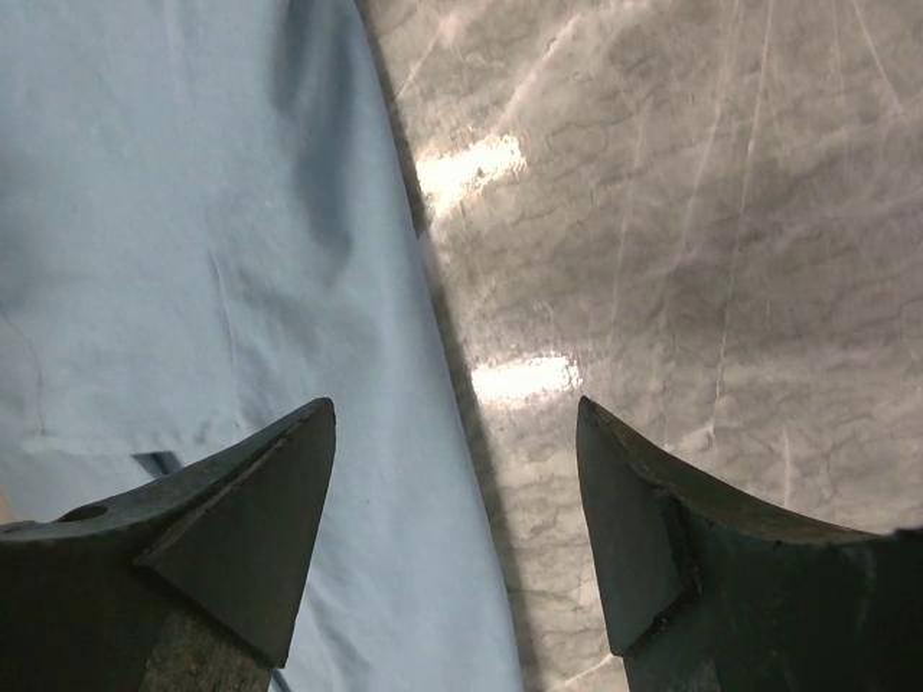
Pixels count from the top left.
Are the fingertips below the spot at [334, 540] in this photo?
no
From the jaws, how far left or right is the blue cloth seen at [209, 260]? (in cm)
9.4 to the left
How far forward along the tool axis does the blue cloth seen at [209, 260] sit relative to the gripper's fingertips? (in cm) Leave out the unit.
7.7
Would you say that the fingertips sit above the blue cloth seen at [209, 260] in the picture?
no
